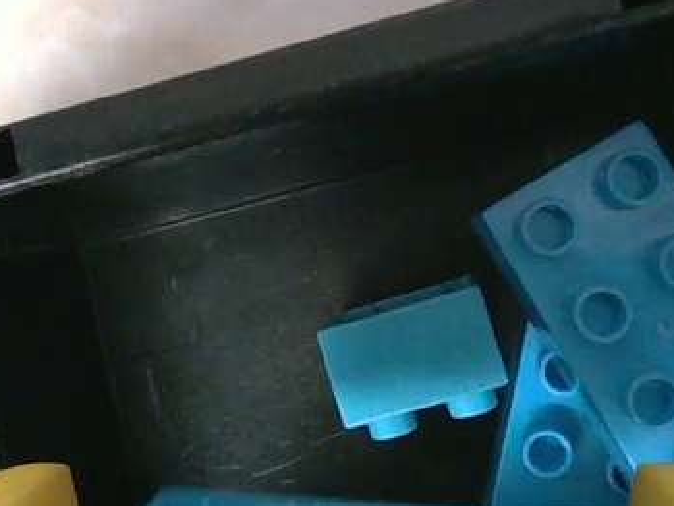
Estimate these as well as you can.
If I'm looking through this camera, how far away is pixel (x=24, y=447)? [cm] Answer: It's 15.2 cm away.
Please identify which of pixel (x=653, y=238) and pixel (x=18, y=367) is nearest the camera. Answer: Pixel (x=653, y=238) is in front.
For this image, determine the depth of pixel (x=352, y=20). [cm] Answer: 17.6 cm, roughly.
